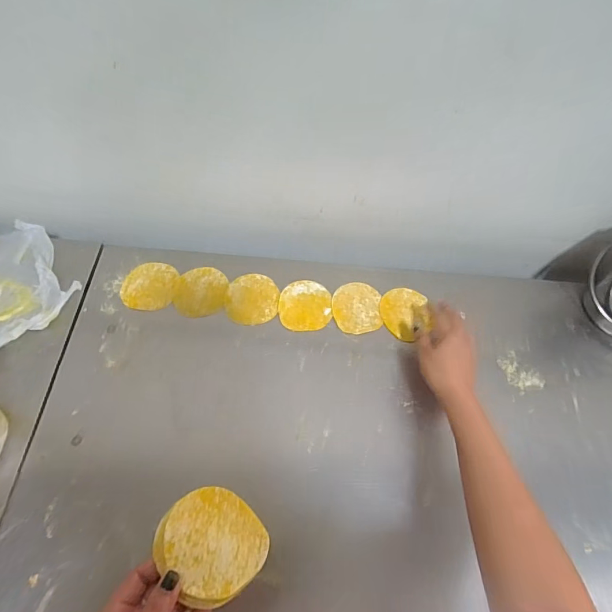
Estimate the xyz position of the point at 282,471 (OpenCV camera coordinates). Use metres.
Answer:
(-0.028, 0.198, 0.502)

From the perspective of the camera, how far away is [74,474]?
1.561 ft

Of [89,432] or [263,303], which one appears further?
[263,303]

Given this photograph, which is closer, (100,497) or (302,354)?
(100,497)

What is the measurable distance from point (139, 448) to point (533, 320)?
0.556m

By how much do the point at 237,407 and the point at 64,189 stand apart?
0.461 metres

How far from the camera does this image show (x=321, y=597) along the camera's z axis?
1.455 ft

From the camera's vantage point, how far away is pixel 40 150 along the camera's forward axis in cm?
63.6

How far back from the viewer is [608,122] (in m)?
0.720

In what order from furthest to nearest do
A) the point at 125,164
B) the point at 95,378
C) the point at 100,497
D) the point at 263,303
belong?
1. the point at 125,164
2. the point at 263,303
3. the point at 95,378
4. the point at 100,497

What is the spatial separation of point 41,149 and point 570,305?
832 mm

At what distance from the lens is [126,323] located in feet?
1.883

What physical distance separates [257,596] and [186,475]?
14.9 cm

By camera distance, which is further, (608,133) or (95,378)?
(608,133)

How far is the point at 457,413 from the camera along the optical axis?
1.462 ft

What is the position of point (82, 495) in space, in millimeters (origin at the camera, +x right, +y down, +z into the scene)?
(-249, 211, 467)

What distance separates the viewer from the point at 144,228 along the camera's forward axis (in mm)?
756

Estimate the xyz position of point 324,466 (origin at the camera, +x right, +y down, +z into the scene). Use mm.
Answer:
(23, 193, 506)

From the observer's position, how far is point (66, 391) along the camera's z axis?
0.525m

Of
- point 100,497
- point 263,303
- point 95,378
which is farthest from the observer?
point 263,303

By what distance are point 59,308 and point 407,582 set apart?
0.542 meters

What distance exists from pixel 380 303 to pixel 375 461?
22.1cm

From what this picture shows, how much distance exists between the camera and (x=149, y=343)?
0.564 metres
